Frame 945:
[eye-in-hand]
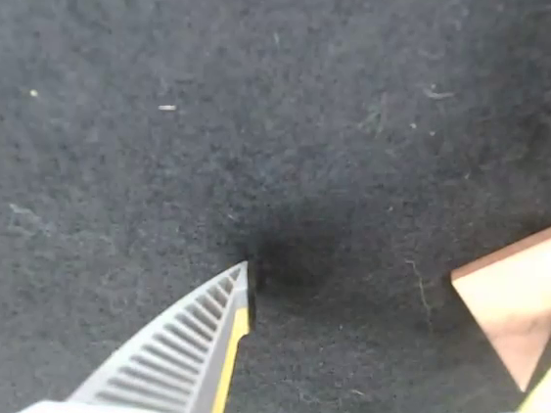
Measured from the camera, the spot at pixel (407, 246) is 0.113 m away.
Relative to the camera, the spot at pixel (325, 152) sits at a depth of 0.098 m.
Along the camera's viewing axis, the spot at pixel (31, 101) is 0.094 m out.
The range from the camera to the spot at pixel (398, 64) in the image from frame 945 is 0.087 m.
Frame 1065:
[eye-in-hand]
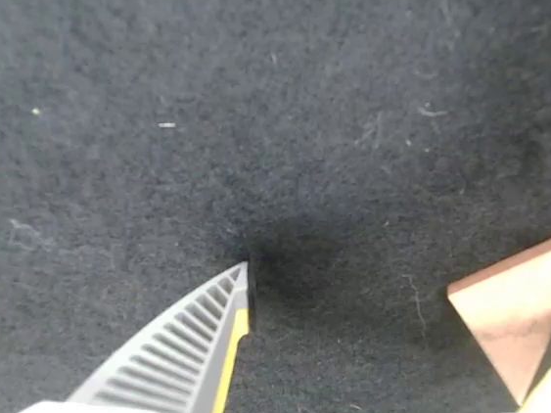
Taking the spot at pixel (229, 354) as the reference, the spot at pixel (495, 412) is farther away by 0.050 m.
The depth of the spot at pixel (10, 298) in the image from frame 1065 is 0.124 m.
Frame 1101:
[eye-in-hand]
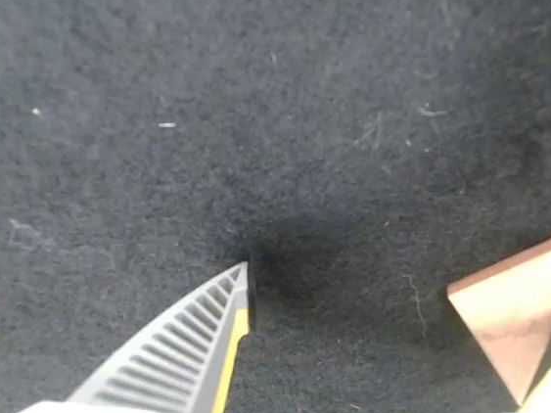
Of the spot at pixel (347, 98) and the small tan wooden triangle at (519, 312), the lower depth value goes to the spot at pixel (347, 98).
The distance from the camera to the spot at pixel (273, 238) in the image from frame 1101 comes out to 0.111 m.
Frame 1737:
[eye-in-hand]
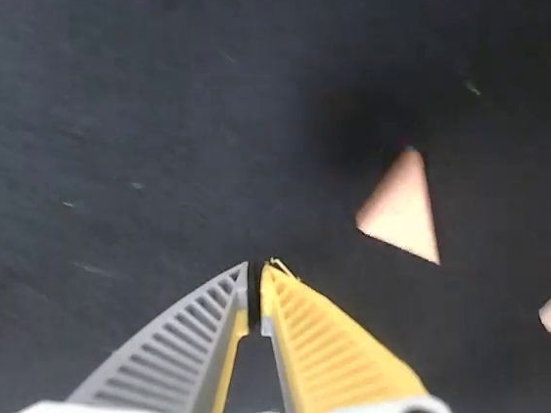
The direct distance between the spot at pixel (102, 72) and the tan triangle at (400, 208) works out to 0.108 m.
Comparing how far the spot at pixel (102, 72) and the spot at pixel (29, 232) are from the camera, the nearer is the spot at pixel (102, 72).
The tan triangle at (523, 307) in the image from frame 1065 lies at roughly 0.116 m from the camera.
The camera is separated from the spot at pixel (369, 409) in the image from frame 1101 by 0.148 m.
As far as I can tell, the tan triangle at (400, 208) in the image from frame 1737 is 0.160 m from the camera.
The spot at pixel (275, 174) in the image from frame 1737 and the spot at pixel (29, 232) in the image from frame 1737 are 0.094 m apart.
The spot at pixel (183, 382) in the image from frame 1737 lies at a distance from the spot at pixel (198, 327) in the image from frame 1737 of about 0.016 m.
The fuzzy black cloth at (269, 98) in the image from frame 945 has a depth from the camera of 0.092 m.
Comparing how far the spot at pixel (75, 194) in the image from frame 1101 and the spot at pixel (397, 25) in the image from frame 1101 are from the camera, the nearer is the spot at pixel (397, 25) in the image from frame 1101.
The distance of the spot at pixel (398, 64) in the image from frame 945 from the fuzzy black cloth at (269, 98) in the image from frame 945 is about 0.026 m.
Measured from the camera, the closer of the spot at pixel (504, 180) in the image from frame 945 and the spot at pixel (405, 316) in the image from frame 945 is the spot at pixel (504, 180) in the image from frame 945.
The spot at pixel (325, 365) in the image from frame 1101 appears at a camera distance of 0.136 m.
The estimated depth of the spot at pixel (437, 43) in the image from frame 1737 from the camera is 0.127 m.
